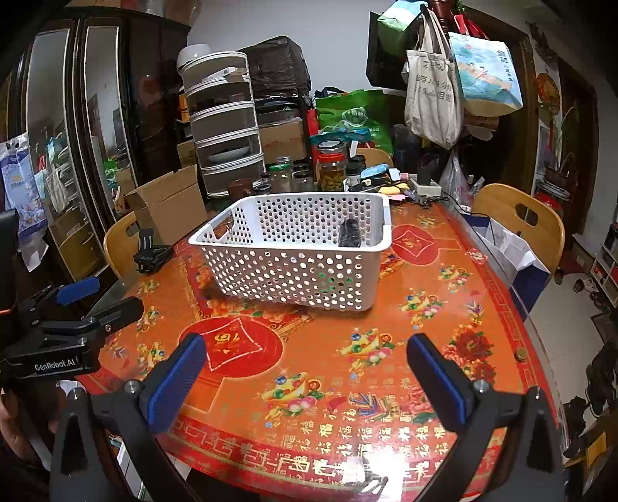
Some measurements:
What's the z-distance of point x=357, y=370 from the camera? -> ~27.2 centimeters
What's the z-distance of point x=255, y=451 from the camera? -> ~19.7 centimeters
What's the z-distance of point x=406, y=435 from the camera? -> ~18.9 centimeters
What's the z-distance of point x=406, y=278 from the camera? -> ~40.0 centimeters
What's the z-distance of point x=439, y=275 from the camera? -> ~39.3 centimeters
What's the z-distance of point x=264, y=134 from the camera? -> ~104.6 centimeters
